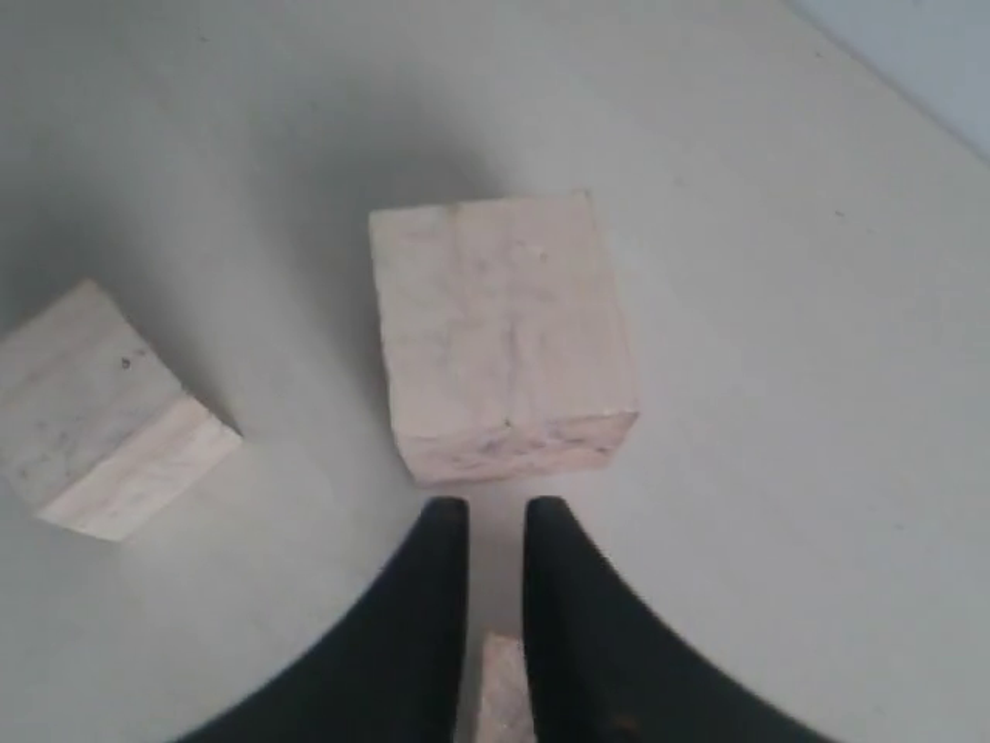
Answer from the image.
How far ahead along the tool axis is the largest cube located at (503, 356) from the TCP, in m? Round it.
0.11
